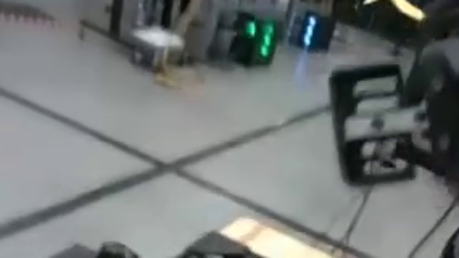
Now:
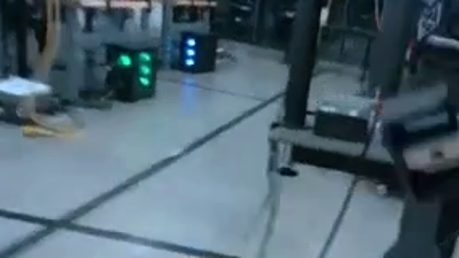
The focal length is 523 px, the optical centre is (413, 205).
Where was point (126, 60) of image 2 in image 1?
[252, 28]
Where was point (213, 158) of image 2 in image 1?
[311, 134]
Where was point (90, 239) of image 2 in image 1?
[193, 187]
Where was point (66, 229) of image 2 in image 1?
[174, 174]
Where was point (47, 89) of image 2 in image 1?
[181, 44]
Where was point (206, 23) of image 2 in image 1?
[329, 6]
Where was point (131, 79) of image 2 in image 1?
[253, 47]
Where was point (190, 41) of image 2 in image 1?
[312, 20]
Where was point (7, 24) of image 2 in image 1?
out of view
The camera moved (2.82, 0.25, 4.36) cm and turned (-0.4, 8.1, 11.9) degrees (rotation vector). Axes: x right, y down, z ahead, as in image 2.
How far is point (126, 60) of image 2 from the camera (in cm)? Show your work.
Same point in image 1: (252, 28)
Lens distortion: small
Without the rotation = (252, 28) rotated by (0.4, -8.1, -11.9) degrees = (130, 60)
Shift in x = 130 - 126 = 4 px, too small to triangulate
Depth ≈ 446.0 cm
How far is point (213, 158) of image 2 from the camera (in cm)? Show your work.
Same point in image 1: (311, 134)
Lens distortion: small
Without the rotation = (311, 134) rotated by (0.4, -8.1, -11.9) degrees = (218, 159)
Shift in x = 218 - 213 = 5 px, too small to triangulate
Depth ≈ 366.9 cm
